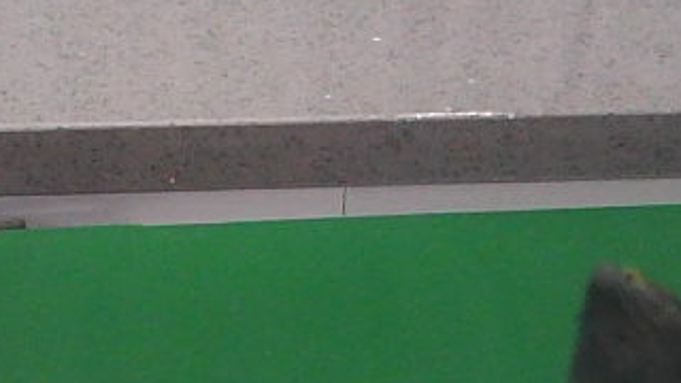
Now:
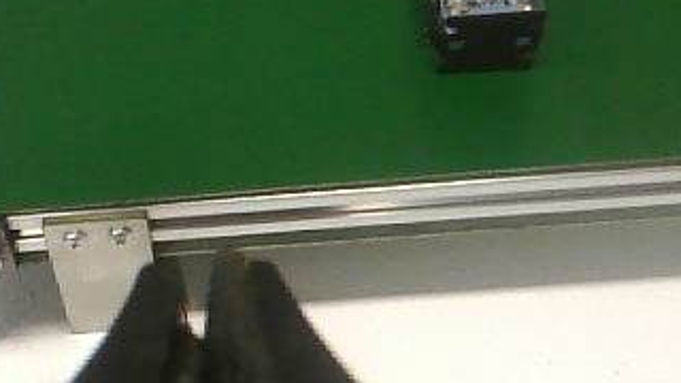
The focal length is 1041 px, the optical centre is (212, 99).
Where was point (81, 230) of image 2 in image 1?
out of view
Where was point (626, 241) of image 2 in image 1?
out of view
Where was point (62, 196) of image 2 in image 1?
out of view
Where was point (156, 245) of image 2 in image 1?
out of view
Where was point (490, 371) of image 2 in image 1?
out of view
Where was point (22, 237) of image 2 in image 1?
out of view
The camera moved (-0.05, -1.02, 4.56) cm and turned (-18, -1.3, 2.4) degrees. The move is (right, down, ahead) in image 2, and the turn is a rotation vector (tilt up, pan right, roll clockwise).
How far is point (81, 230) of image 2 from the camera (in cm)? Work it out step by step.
Same point in image 1: out of view, so can't triangulate
Depth ≈ 33.0 cm
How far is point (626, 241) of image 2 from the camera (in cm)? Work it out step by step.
Same point in image 1: out of view, so can't triangulate
Depth ≈ 38.9 cm
